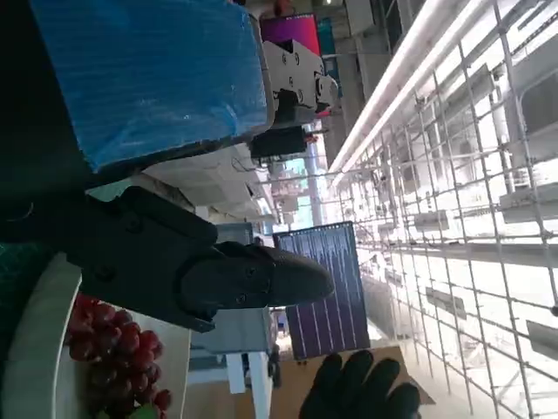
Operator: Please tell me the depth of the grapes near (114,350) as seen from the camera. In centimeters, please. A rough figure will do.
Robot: 29
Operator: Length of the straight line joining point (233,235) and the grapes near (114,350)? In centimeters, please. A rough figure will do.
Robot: 90
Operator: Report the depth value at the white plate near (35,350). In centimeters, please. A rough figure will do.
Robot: 20
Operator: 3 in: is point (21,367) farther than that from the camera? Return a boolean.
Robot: true
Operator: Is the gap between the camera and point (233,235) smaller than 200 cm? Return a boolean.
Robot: true
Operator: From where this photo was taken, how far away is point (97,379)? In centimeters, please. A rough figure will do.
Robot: 28
